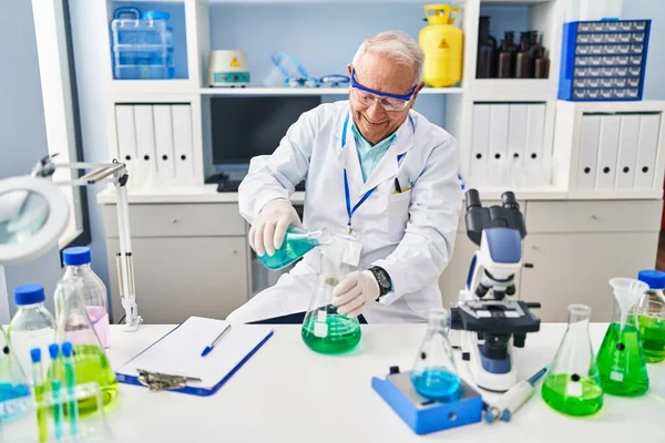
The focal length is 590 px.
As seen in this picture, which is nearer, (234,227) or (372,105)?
(372,105)

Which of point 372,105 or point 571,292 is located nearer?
point 372,105

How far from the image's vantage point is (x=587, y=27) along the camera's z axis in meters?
2.64

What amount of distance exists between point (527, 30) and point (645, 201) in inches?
41.3

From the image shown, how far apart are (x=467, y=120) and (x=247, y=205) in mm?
1543

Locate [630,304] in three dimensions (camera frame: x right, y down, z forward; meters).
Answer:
(0.52, 0.14, 1.03)

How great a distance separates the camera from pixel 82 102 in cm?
309

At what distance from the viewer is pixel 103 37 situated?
2.71 m

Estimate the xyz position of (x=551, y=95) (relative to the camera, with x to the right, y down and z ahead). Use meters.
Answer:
(1.05, -0.60, 2.82)

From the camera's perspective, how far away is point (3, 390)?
3.21 ft

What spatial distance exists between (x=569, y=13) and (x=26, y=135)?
2383mm

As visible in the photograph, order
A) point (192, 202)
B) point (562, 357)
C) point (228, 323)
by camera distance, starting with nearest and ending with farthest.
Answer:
point (562, 357)
point (228, 323)
point (192, 202)

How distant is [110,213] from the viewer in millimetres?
2699

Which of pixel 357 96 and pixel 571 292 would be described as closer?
pixel 357 96

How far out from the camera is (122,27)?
273cm

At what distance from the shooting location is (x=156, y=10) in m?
2.99

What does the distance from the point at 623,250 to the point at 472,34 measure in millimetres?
1255

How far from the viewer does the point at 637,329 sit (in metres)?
1.05

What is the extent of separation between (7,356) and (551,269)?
2452 millimetres

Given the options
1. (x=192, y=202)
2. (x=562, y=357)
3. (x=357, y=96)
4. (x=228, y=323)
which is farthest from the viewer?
(x=192, y=202)

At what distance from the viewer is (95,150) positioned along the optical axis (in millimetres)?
3139

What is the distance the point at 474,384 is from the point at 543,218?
6.20ft

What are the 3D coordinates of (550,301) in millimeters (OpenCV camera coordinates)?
(1061, 391, 2879)
